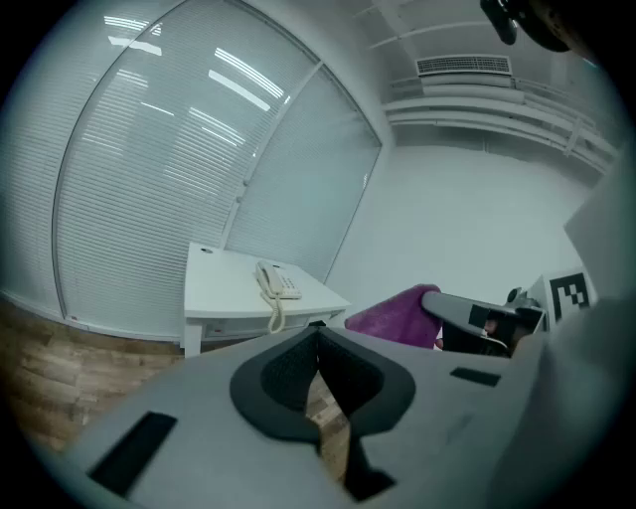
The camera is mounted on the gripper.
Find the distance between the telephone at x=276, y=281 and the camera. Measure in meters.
0.57 m

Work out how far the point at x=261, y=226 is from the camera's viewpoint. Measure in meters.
0.96 m

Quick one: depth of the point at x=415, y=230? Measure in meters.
1.16 m

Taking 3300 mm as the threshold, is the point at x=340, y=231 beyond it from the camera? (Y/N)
N

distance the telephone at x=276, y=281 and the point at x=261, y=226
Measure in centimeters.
54 cm

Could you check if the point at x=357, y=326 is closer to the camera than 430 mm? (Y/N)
Y

